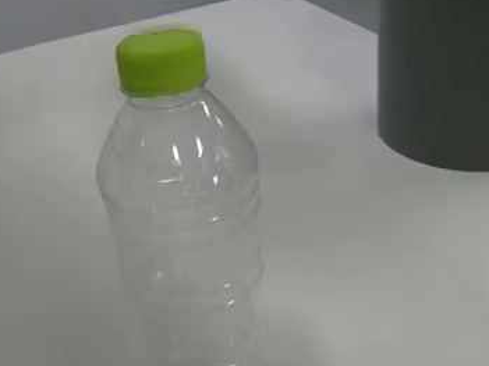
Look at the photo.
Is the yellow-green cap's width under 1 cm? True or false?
False.
